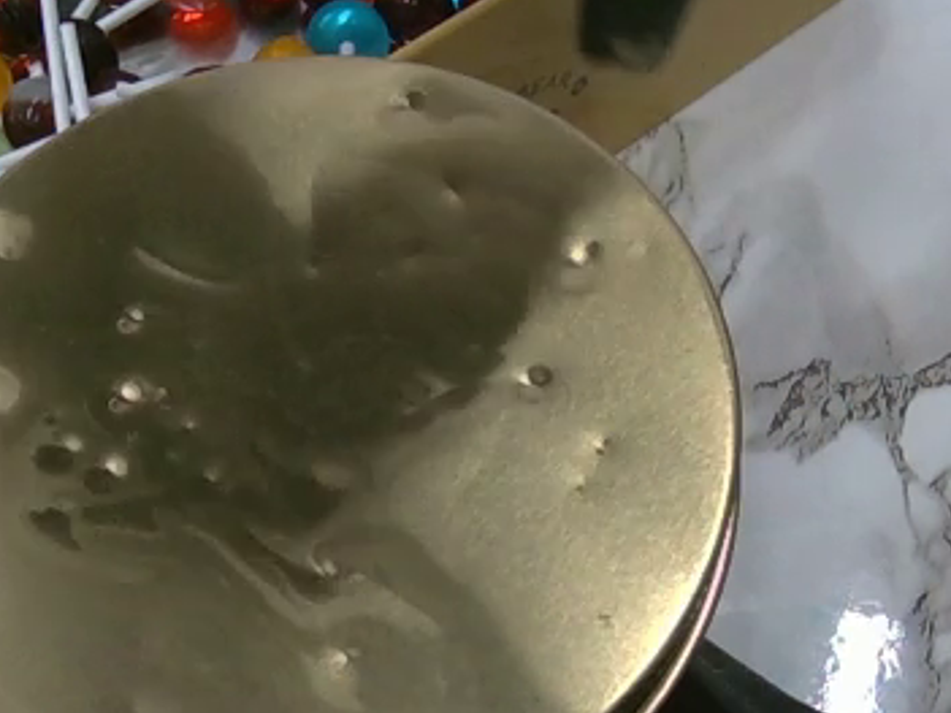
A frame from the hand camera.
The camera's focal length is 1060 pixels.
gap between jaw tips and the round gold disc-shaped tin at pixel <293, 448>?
The gap is 6.0 cm.
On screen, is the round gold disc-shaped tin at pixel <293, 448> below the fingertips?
No.
